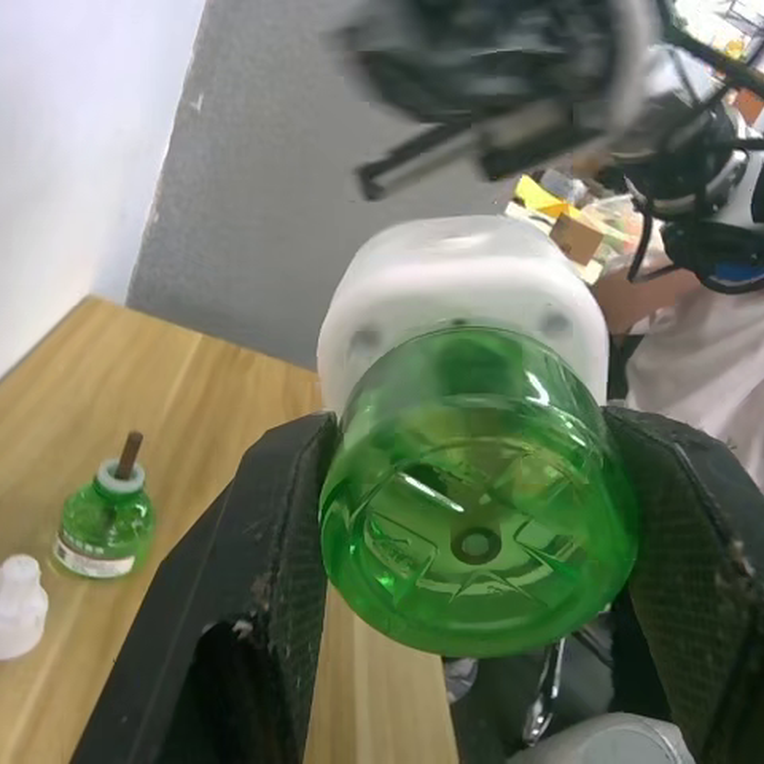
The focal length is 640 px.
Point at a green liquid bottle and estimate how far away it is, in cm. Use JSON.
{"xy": [478, 505], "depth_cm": 7.9}
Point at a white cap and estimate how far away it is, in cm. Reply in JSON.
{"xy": [8, 619], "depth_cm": 24.3}
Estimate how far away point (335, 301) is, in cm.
10.7
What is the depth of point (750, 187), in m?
0.302
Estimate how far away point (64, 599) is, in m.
0.280
